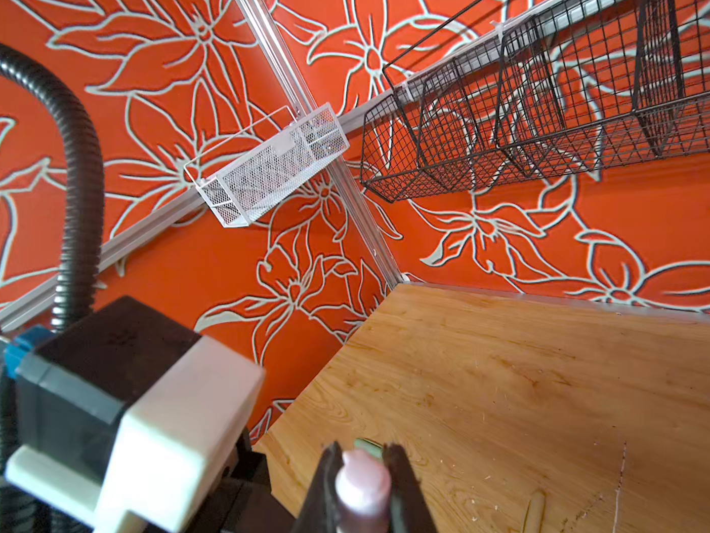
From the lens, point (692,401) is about 36.0 cm away.
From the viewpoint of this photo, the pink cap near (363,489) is 7.3 cm away.
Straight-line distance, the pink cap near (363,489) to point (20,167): 68.6 cm.
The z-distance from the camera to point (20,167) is 51.4 cm.
